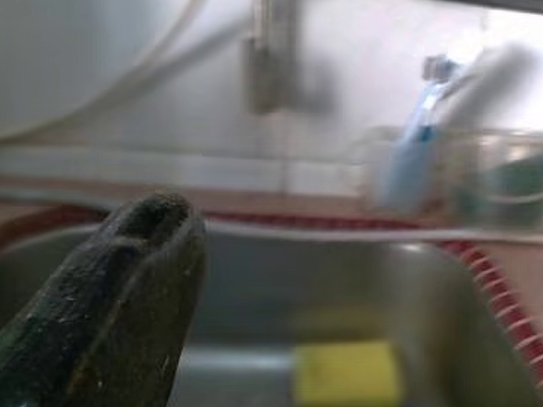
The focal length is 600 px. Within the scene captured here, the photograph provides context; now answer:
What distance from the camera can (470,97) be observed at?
59.1 cm

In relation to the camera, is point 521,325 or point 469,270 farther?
point 469,270

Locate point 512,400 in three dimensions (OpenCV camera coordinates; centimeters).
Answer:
(16.3, 13.3, 38.3)

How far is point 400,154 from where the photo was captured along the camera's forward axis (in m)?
0.55

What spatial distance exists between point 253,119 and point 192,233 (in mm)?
520

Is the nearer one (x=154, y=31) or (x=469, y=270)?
(x=469, y=270)

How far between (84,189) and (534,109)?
47.2cm

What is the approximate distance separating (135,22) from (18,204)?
0.20 m

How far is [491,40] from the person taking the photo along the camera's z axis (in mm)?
571

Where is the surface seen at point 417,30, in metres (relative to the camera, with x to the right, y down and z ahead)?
(0.147, -0.175, 0.571)

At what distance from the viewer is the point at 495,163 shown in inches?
19.50

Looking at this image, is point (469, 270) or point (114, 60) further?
point (114, 60)

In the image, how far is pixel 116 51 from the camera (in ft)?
1.93

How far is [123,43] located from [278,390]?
1.198 ft

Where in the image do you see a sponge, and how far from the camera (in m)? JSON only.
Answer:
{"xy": [347, 376], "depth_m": 0.544}

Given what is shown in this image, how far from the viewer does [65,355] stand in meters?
0.06

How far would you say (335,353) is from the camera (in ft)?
1.86

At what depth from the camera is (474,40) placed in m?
0.57
